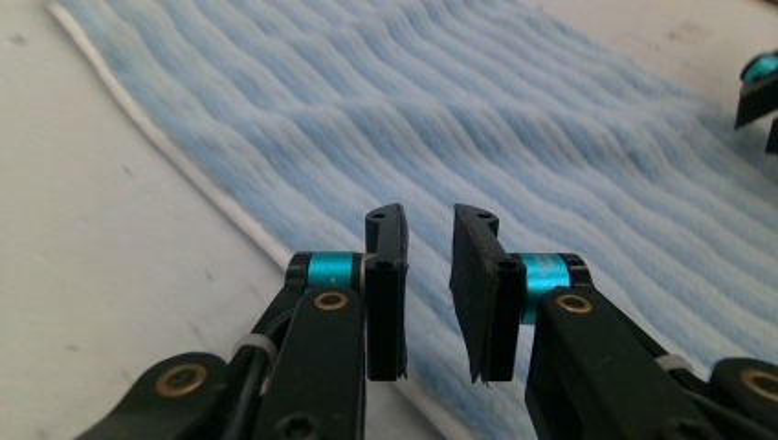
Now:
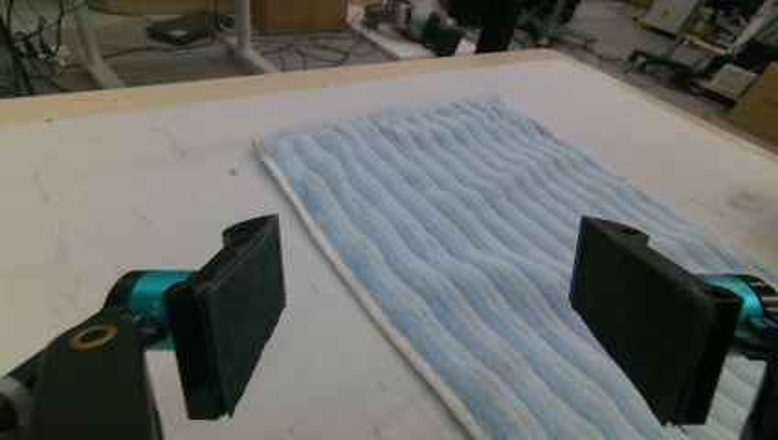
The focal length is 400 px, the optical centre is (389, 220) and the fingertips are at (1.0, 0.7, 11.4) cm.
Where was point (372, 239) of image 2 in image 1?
[196, 95]
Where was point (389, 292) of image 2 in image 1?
[212, 146]
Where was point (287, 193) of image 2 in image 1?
[82, 49]
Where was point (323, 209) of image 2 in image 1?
[132, 66]
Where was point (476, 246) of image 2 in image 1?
[341, 93]
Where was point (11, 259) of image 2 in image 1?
out of view
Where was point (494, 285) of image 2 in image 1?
[357, 125]
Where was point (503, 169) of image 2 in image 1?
[392, 3]
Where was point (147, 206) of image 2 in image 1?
out of view
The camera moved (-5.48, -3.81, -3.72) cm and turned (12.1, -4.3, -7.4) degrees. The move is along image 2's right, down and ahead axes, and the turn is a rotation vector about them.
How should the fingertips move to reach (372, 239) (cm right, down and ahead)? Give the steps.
In image 1: (196, 95)
Lens distortion: small
Without the rotation = (196, 95) rotated by (-12.1, 4.3, 7.4) degrees = (251, 166)
Disparity in x = 251 - 372 = -121 px
Pixels from centre = 251 - 389 = -138 px
Depth = (focal length × move right - pixels from centre × move ahead) / disparity = (400 × (-5.48) - (-138) × (-3.72)) / (-121) = (-2192 - 513.36) / (-121) = -2705.36 / (-121) = 22.4 cm
Right of the camera = (x - centre x) × depth / focal length = (372 - 389) × 22.4 / 400 = -1.0 cm
Down from the camera = (y - centre y) × depth / focal length = (239 - 220) × 22.4 / 400 = 1.1 cm
From the fingertips = (right, down, depth) - fingertips = (-1.0, 1.1, 22.4) - (1.0, 0.7, 11.4) = (-2.0, 0.4, 11.0) cm
If I closed now, would that point be between the fingertips? no
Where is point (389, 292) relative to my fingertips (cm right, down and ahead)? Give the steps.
In image 1: (212, 146)
Lens distortion: small
Without the rotation = (212, 146) rotated by (-12.1, 4.3, 7.4) degrees = (255, 213)
Disparity in x = 255 - 389 = -134 px
Pixels from centre = 255 - 389 = -134 px
Depth = (focal length × move right - pixels from centre × move ahead) / disparity = (400 × (-5.48) - (-134) × (-3.72)) / (-134) = (-2192 - 498.48) / (-134) = -2690.48 / (-134) = 20.1 cm
Right of the camera = (x - centre x) × depth / focal length = (389 - 389) × 20.1 / 400 = 0.0 cm
Down from the camera = (y - centre y) × depth / focal length = (292 - 220) × 20.1 / 400 = 3.6 cm
From the fingertips = (right, down, depth) - fingertips = (0.0, 3.6, 20.1) - (1.0, 0.7, 11.4) = (-1.0, 2.9, 8.7) cm
If I closed now, would that point be between the fingertips? no
